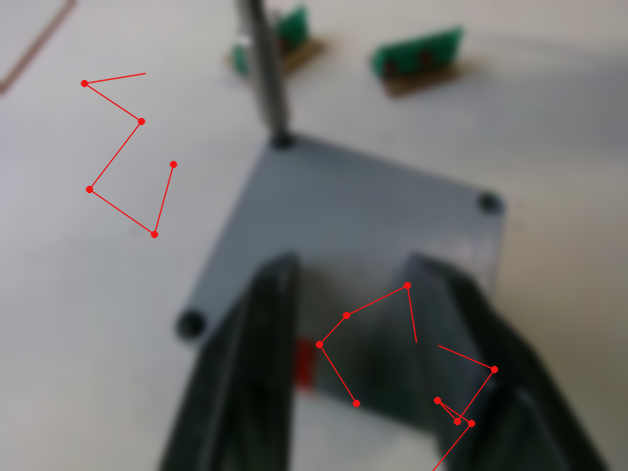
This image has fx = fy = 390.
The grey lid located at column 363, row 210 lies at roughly 11.2 cm from the camera.
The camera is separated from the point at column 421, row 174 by 11.7 cm.
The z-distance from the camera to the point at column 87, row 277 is 15.9 cm.
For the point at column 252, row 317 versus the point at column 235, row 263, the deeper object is the point at column 235, row 263.
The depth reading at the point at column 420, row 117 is 20.2 cm.
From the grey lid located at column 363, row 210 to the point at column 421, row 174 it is 2.2 cm.
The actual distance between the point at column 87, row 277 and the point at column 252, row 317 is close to 12.3 cm.
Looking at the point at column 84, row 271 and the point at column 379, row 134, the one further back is the point at column 379, row 134.
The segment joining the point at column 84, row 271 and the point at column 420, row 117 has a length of 17.5 cm.
